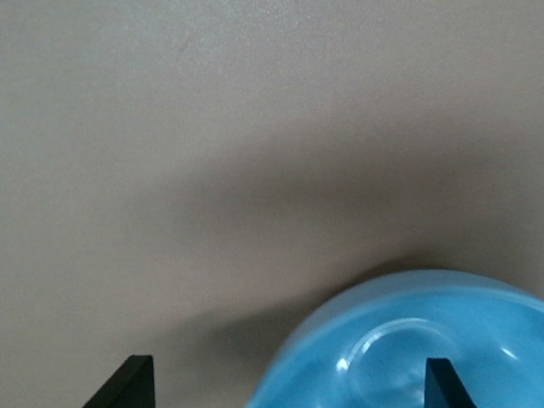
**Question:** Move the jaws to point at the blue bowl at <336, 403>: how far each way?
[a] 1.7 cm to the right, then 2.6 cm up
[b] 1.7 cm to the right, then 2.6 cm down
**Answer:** b

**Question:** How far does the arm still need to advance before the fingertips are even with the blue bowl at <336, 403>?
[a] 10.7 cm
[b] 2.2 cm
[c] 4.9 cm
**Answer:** b

